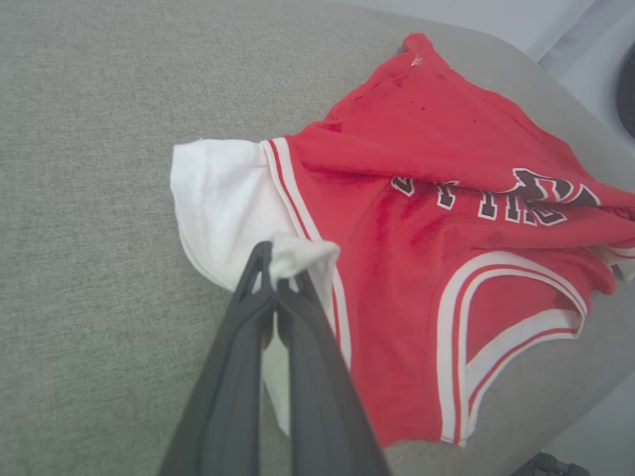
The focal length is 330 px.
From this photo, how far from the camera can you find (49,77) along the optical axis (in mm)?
178

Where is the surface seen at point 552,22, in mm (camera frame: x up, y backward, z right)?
(606, -909, 661)

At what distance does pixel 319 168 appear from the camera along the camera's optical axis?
202mm

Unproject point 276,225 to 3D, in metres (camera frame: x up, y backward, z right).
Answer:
(0.007, -0.172, -0.022)

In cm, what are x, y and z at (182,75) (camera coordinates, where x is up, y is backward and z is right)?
(11.6, -21.7, -9.6)

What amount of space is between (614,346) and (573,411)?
81 millimetres

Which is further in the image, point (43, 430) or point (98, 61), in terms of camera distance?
point (98, 61)

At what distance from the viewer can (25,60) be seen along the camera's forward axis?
17.8 centimetres

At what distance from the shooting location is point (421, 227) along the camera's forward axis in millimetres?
218

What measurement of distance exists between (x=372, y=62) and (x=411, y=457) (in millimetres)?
327

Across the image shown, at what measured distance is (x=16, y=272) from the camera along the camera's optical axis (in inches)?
4.97

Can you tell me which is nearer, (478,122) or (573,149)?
(478,122)

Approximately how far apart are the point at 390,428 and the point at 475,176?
0.17m

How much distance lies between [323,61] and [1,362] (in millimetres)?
305

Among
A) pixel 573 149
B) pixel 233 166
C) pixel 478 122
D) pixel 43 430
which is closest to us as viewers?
pixel 43 430

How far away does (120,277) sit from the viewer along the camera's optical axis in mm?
142

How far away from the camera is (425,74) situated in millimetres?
322

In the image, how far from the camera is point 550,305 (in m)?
0.24

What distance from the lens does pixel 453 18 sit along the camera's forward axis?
763 millimetres

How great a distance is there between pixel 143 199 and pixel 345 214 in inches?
4.47

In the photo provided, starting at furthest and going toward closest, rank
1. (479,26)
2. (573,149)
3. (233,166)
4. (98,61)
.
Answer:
(479,26), (573,149), (98,61), (233,166)

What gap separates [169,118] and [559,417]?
0.32 meters
